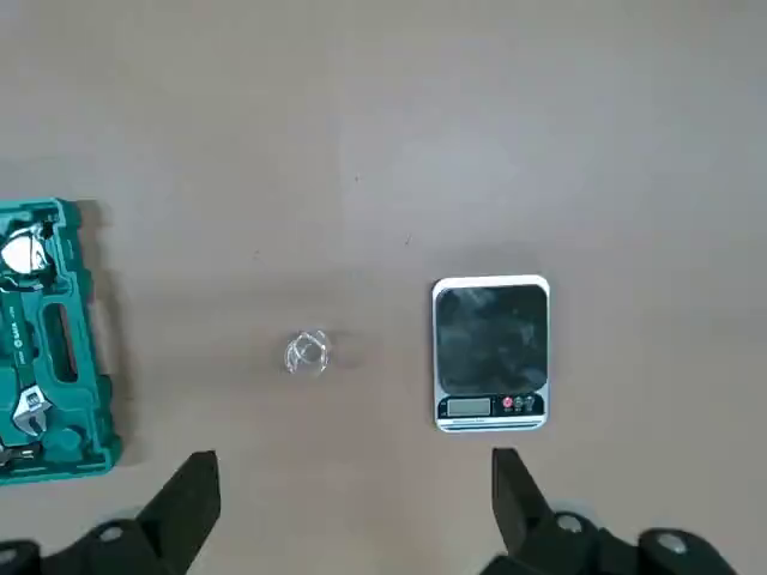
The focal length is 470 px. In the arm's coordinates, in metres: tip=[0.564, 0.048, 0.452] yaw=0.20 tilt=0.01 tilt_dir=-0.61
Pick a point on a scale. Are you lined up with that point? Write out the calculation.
Scale: at (488, 320)
Spot straight below the gripper: (377, 289)
Error right in the image: about 0.137 m
Error up in the image: about -0.035 m
Image right, in the arm's axes = (cos(yaw), sin(yaw)) = (cos(0.20), sin(0.20)) = (0.980, 0.199)
Image up, in the arm's axes = (-sin(yaw), cos(yaw)) = (-0.199, 0.980)
Move = error right * image right + error up * image up = 0.137 * (0.980, 0.199) + (-0.035) * (-0.199, 0.980) = (0.141, -0.007) m
New position = tip + move = (0.564, 0.048) + (0.141, -0.007) = (0.705, 0.041) m
Length of the move = sqrt(0.141^2 + (-0.007)^2) = 0.141 m
Lined up (within 0.02 m)? 0.141 >= 0.02, so no
